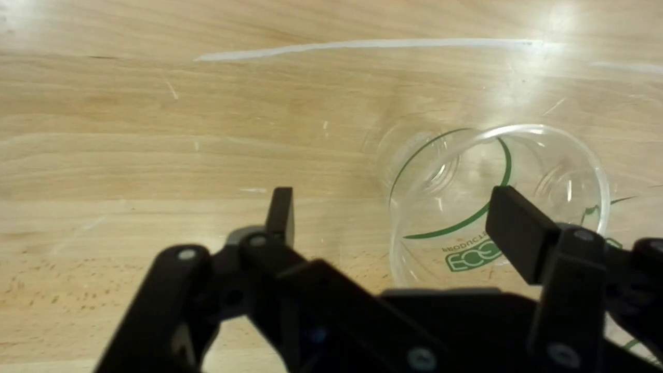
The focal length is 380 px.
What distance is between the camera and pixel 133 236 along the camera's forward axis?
0.248 meters

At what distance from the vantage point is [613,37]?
0.795 ft

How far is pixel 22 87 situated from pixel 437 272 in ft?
0.950

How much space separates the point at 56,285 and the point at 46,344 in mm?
52

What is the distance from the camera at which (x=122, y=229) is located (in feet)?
0.804

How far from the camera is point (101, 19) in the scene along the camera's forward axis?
0.659 ft

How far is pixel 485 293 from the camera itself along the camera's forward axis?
0.301 ft

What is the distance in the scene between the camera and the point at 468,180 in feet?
0.873

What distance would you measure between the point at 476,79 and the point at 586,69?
7.6 centimetres

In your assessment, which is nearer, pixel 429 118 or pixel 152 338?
pixel 152 338

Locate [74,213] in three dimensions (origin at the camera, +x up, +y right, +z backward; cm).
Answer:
(-1.7, -15.9, -23.7)

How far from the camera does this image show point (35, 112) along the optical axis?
0.213m

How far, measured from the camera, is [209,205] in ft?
0.810

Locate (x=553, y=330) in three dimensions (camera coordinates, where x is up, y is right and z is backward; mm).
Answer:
(-28, 42, -73)

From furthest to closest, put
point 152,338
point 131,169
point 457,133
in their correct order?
point 457,133, point 131,169, point 152,338

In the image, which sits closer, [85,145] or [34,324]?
[85,145]

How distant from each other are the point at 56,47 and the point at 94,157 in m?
0.061

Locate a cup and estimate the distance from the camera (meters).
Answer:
[464,194], 0.270 meters
